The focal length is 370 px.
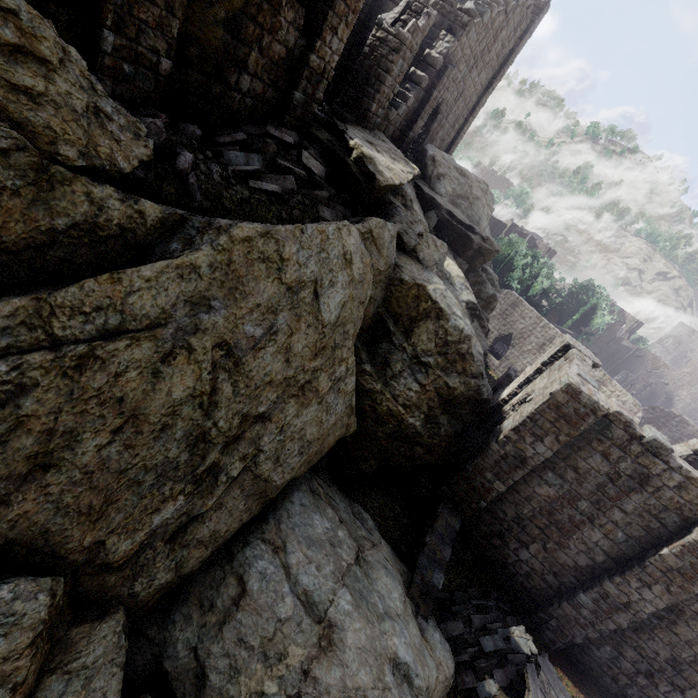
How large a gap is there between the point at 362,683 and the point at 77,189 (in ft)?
30.5

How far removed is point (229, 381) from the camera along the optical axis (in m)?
6.40

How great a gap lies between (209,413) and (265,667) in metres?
4.77

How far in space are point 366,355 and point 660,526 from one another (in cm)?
973

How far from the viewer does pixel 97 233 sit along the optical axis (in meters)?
5.03

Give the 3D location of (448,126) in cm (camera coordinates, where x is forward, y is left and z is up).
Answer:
(2349, -639, 1433)

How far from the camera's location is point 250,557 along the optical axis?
7945mm

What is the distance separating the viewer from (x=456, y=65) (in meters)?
18.3

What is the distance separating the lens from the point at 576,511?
11611 mm

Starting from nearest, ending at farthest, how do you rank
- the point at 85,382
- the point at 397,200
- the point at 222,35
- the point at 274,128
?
the point at 85,382 → the point at 222,35 → the point at 274,128 → the point at 397,200

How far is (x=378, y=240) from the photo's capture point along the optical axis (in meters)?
10.5

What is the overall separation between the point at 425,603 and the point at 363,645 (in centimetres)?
285

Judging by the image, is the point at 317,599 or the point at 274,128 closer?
the point at 317,599

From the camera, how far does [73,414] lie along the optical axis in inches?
184

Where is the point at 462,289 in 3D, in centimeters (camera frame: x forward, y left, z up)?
(1521, -468, 249)

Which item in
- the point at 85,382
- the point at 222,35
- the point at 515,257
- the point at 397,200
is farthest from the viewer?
the point at 515,257

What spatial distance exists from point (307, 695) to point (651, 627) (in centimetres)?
1137

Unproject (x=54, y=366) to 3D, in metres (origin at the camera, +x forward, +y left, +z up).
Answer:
(4.38, 3.48, -0.20)

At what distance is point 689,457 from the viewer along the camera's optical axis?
694 inches

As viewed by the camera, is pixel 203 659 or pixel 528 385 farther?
pixel 528 385

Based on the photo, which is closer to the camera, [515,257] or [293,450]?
[293,450]

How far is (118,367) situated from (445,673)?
992 centimetres

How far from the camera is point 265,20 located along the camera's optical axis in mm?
8383
